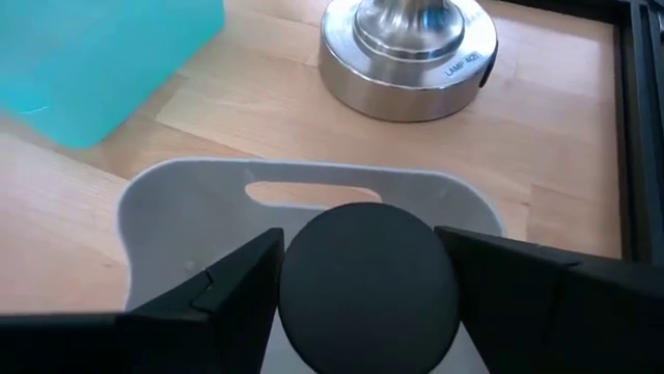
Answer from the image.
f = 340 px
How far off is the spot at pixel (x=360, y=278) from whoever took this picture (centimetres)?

8.0 centimetres

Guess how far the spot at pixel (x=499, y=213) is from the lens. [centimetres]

20.5 centimetres

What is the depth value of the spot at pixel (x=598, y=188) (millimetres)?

214 millimetres

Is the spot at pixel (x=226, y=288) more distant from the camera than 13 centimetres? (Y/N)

N

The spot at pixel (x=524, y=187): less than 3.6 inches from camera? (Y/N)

N

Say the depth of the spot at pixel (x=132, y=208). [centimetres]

12.3 centimetres

